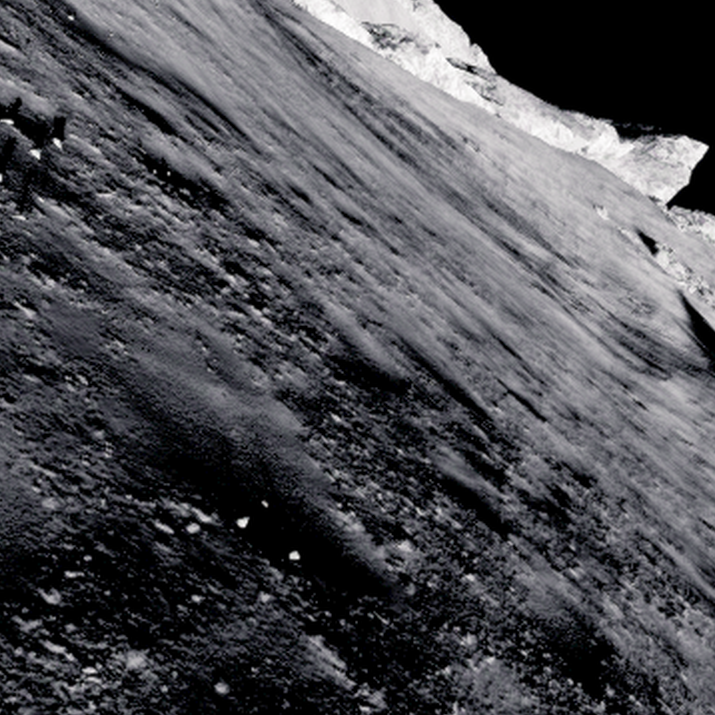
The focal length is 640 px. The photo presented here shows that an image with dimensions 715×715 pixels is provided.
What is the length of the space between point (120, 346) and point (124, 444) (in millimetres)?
582

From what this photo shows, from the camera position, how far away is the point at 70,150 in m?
3.67

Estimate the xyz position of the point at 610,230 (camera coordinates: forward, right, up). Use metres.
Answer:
(34.34, 12.35, 6.66)

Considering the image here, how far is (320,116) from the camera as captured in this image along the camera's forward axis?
1224 centimetres

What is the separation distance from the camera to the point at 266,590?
7.59ft

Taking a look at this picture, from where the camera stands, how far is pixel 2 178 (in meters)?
2.69

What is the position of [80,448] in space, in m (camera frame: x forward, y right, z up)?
(2.04, -0.92, -0.30)

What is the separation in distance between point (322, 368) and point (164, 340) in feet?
5.23

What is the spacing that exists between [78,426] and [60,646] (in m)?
0.76

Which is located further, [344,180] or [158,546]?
[344,180]

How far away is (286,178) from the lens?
732cm

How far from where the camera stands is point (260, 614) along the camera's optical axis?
220 centimetres

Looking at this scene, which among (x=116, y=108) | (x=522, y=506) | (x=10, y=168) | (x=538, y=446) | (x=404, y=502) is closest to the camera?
(x=10, y=168)

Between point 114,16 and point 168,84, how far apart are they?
1.25 metres

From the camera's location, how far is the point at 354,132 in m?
13.9

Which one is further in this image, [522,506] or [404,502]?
[522,506]

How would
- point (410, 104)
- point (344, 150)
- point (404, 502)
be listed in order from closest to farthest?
point (404, 502)
point (344, 150)
point (410, 104)

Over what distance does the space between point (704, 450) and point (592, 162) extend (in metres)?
33.7

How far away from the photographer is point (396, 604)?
2951 mm

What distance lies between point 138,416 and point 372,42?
107 ft

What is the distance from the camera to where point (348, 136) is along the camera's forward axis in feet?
42.9

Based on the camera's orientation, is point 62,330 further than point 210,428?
No

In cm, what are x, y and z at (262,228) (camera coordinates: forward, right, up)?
(547, -85, 115)
